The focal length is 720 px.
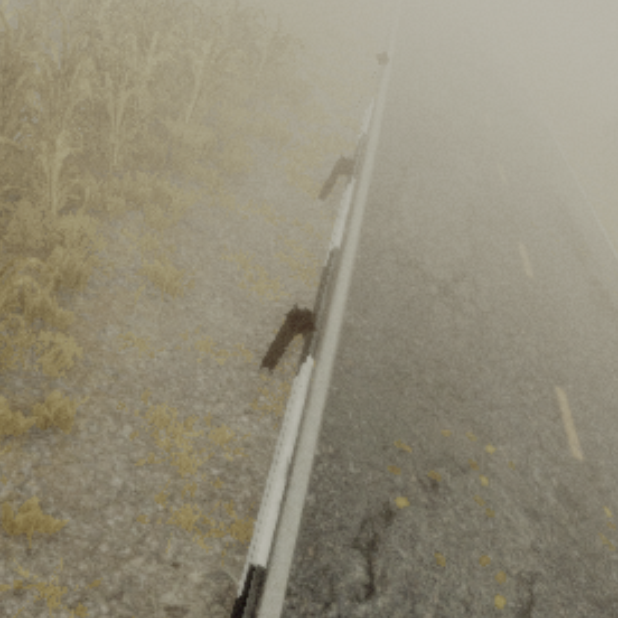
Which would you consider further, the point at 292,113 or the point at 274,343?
the point at 292,113

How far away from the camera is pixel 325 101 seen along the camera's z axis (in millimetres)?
16970

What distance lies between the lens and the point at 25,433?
20.6 ft

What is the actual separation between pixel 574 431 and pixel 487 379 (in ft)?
4.71

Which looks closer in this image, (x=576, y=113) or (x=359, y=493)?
(x=359, y=493)

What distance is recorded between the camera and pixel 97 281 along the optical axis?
8.19 metres

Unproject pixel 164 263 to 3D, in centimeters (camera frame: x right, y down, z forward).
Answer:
(-167, -57, 896)

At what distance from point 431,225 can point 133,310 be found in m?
6.90

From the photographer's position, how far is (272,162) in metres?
12.8

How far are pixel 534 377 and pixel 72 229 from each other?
6.56 m

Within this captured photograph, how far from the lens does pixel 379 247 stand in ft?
38.2

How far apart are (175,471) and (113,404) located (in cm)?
88

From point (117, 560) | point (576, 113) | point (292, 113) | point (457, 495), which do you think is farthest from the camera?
point (576, 113)

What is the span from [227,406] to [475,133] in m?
15.5

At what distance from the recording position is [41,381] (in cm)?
677

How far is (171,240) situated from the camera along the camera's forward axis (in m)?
9.43

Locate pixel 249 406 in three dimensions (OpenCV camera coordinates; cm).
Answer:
(-56, 100, 765)

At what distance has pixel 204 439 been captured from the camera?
705 centimetres

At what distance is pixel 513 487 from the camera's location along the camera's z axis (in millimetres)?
8093

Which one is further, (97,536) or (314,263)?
(314,263)

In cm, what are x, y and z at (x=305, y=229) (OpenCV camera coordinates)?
(1, -127, 1134)

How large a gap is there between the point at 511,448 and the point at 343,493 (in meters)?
2.74

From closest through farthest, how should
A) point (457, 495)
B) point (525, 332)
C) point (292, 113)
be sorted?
1. point (457, 495)
2. point (525, 332)
3. point (292, 113)
